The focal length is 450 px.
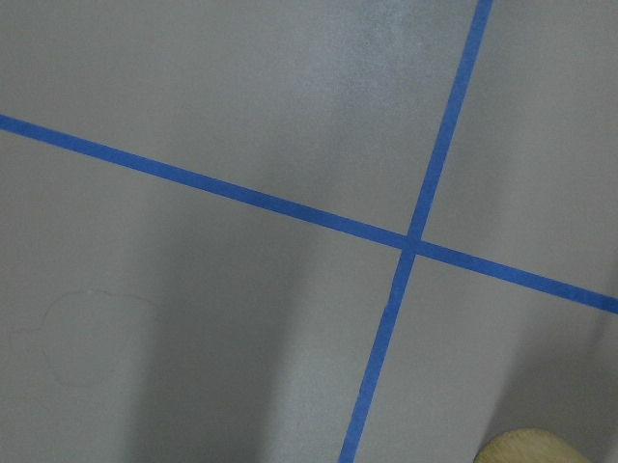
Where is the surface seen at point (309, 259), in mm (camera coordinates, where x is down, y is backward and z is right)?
(21, -307, -1)

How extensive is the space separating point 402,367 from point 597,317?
136 mm

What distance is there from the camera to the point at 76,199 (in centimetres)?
31.1

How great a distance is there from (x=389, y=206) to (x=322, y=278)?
68 mm

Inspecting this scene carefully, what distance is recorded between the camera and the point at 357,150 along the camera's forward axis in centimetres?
30.7

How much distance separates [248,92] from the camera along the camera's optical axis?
1.016ft

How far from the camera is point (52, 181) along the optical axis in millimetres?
312

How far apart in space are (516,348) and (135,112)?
308 millimetres

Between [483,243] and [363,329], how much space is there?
10.1 cm

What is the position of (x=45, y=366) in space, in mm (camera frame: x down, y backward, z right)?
(95, -310, -184)

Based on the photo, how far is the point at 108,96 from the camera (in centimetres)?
31.2

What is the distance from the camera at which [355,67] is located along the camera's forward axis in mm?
308

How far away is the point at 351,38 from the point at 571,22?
151mm

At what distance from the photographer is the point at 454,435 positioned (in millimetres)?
303

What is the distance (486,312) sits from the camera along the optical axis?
0.997 ft

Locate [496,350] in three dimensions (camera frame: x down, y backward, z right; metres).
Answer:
(0.082, -0.303, 0.127)

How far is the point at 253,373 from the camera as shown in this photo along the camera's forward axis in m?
0.307

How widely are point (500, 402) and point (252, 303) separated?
182 mm
